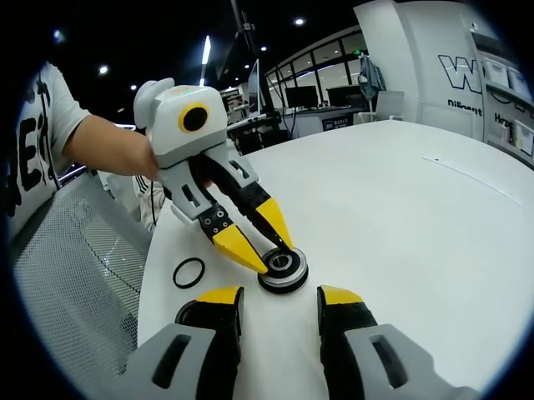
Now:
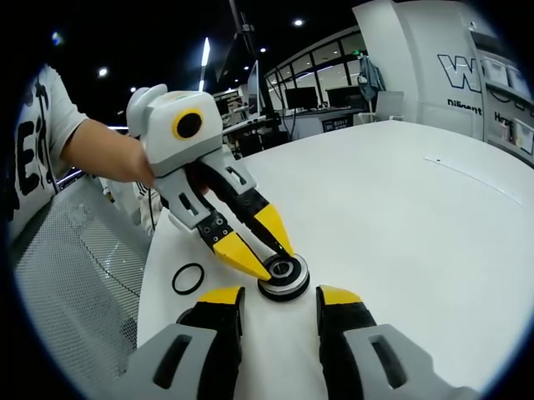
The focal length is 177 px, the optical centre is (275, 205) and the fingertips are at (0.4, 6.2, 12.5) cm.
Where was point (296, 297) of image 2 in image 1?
[295, 290]
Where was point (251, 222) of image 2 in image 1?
[252, 214]
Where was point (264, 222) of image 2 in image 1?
[266, 214]
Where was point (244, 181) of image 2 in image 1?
[246, 175]
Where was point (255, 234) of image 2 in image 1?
[256, 227]
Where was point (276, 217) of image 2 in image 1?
[277, 210]
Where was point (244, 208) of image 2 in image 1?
[245, 201]
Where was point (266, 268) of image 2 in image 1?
[265, 262]
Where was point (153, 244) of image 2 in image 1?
[154, 239]
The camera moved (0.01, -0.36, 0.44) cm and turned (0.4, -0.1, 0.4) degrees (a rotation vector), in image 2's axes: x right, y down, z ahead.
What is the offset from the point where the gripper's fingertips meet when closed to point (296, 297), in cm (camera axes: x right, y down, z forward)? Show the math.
In image 1: (295, 290)
Lens distortion: small
With the camera's turn undone = (295, 290) rotated by (-0.4, 0.1, -0.4) degrees = (296, 291)
Shift in y = 291 - 297 = -6 px, too small to triangulate
Depth ~ 12.5 cm
Right of the camera ~ 1.7 cm
Down from the camera ~ 7.3 cm
From the fingertips = (right, down, depth) - fingertips = (1.7, 7.3, 12.5) - (0.4, 6.2, 12.5) = (1.3, 1.1, 0.0) cm
Between the fingers? maybe
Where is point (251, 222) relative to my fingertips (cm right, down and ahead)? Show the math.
In image 1: (252, 214)
Lens distortion: small
With the camera's turn undone = (252, 214) rotated by (-0.4, 0.1, -0.4) degrees = (252, 215)
Shift in y = 215 - 222 = -7 px, too small to triangulate
Depth ~ 14.5 cm
Right of the camera = (x - centre x) * depth / focal length = (251 - 275) * 14.5 / 177 = -2.0 cm
Down from the camera = (y - centre y) * depth / focal length = (222 - 205) * 14.5 / 177 = 1.4 cm
From the fingertips = (right, down, depth) - fingertips = (-2.0, 1.4, 14.5) - (0.4, 6.2, 12.5) = (-2.4, -4.8, 2.0) cm
Between the fingers? no
